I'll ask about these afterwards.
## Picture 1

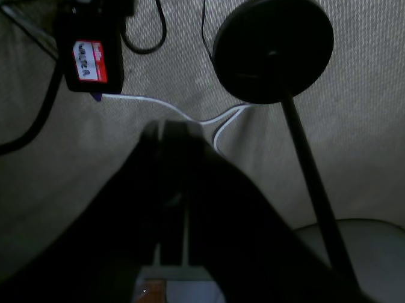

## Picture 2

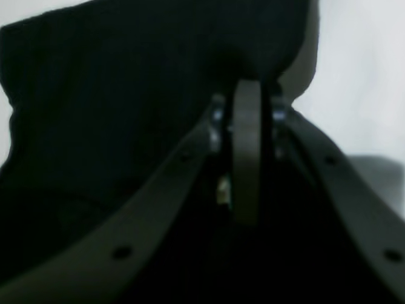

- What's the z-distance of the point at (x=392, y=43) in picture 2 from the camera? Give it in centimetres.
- 15.2 cm
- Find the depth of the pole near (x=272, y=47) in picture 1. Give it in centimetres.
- 61.3 cm
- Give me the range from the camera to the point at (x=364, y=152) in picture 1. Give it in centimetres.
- 87.4 cm
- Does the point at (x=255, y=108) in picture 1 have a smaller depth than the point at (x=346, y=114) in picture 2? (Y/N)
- N
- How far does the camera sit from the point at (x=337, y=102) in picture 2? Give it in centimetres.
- 16.4 cm
